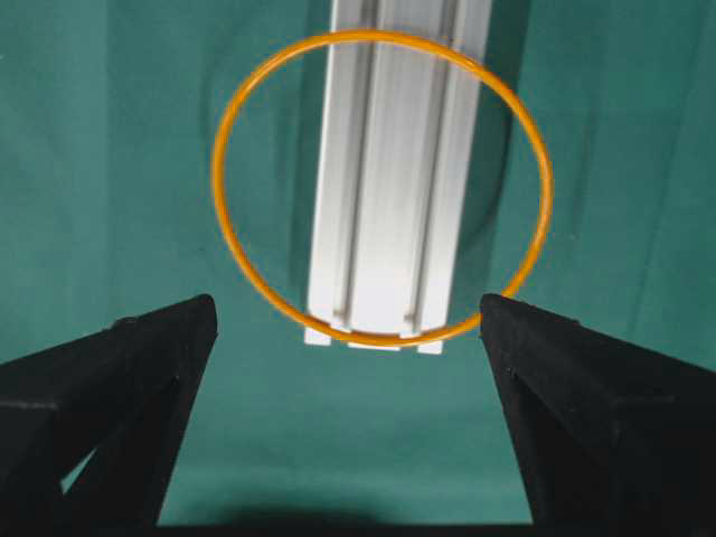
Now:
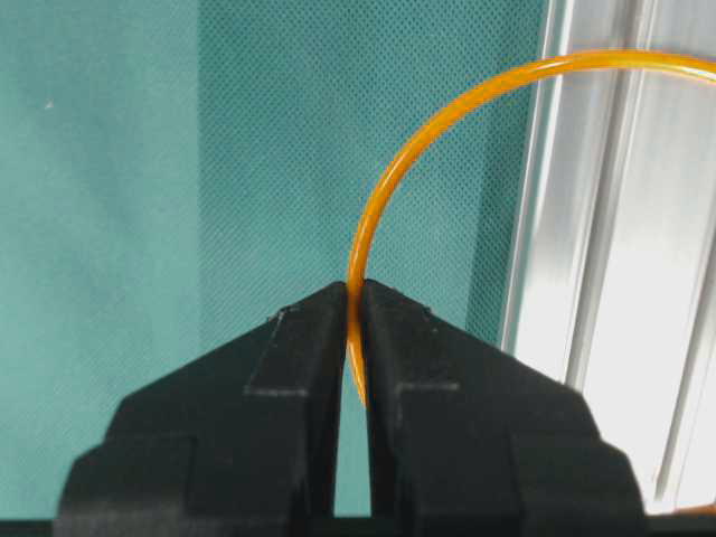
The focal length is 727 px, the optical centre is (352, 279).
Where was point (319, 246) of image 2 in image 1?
[194, 162]
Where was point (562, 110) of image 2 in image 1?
[336, 68]
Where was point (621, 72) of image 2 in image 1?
[369, 45]
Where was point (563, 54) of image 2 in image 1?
[333, 31]
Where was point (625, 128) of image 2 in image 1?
[375, 79]
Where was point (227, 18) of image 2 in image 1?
[125, 7]
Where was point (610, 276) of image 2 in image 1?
[373, 173]
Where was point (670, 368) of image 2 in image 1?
[415, 231]
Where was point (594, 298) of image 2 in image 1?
[365, 187]
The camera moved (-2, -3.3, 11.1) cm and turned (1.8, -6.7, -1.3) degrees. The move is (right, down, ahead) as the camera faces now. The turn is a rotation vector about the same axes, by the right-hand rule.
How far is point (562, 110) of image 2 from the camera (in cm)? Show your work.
Same point in image 1: (336, 68)
Lens distortion: small
With the camera's turn undone = (336, 68) rotated by (-1.8, 6.7, 1.3) degrees = (426, 92)
Disparity in x = 426 - 562 = -136 px
Pixels from centre = 426 - 352 = 74 px
Depth = (focal length * move right - pixels from centre * move ahead) / disparity = (727 * (-2) - 74 * 11.1) / (-136) = (-1454 - 821.4) / (-136) = -2275.4 / (-136) = 16.7 cm
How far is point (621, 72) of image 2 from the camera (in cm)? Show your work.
Same point in image 1: (369, 45)
Lens distortion: small
With the camera's turn undone = (369, 45) rotated by (-1.8, 6.7, 1.3) degrees = (459, 69)
Disparity in x = 459 - 621 = -162 px
Pixels from centre = 459 - 352 = 107 px
Depth = (focal length * move right - pixels from centre * move ahead) / disparity = (727 * (-2) - 107 * 11.1) / (-162) = (-1454 - 1187.7) / (-162) = -2641.7 / (-162) = 16.3 cm
